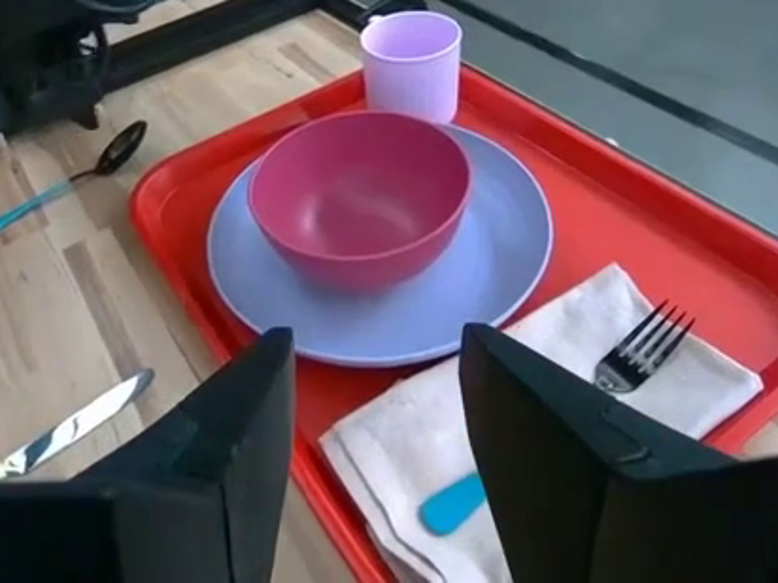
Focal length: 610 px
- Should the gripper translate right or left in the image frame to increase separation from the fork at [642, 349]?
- left
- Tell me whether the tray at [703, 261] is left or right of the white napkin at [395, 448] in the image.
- right
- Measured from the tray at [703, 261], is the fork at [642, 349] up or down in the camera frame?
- down
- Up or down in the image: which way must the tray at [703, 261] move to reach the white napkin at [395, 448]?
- down
